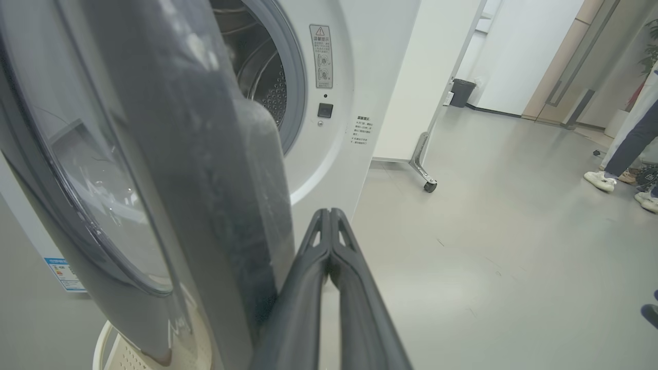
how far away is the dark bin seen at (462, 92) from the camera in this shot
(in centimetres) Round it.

302 cm.

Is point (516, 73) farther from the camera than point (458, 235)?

Yes.

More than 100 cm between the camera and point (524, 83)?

Yes.

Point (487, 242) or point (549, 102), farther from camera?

Point (549, 102).

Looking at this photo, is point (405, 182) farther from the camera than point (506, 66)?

No.

